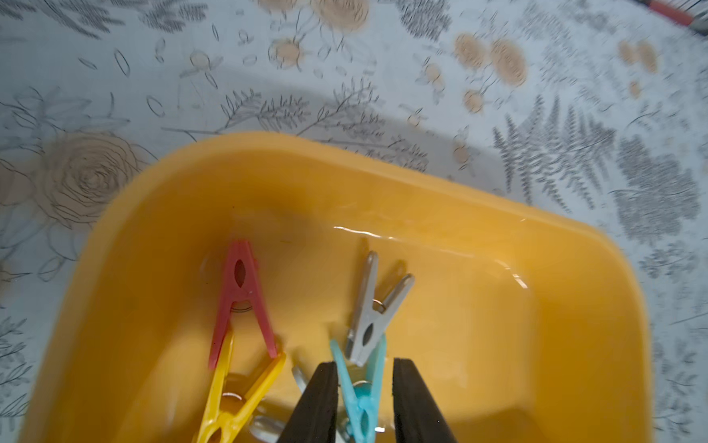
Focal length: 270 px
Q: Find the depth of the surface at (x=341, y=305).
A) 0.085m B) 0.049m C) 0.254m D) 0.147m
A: D) 0.147m
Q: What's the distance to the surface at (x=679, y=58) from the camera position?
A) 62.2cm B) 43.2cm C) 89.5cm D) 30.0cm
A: D) 30.0cm
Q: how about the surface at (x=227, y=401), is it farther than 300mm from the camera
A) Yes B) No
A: B) No
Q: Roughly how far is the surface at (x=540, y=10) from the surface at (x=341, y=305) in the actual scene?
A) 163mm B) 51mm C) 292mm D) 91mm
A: C) 292mm
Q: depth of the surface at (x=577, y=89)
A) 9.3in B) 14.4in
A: A) 9.3in
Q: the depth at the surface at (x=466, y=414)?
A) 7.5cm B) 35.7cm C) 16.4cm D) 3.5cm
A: C) 16.4cm
